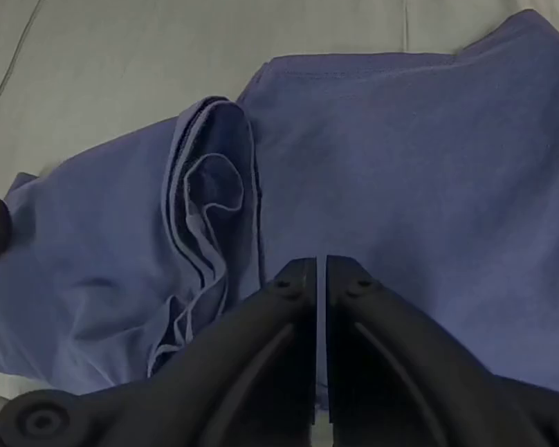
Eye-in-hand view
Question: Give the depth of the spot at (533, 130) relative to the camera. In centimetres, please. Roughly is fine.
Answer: Around 15 centimetres.

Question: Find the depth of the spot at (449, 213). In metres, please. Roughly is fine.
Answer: Around 0.16 metres.

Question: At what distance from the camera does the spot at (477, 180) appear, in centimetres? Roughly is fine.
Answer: Around 16 centimetres.

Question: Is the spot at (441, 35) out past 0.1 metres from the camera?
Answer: Yes.

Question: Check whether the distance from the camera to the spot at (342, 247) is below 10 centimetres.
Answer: No.

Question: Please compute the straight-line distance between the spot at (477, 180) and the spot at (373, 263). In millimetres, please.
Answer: Around 59 millimetres.

